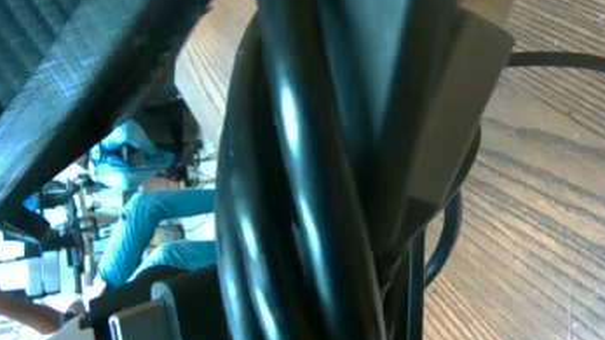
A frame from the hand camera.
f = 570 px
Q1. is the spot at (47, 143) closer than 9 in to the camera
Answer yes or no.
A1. yes

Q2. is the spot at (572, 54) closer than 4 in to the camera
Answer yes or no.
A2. no

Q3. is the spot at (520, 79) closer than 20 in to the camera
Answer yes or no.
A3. yes

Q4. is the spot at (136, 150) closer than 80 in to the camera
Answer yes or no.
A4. no

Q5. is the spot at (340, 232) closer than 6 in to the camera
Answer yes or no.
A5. yes

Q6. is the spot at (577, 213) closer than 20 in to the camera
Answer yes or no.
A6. yes

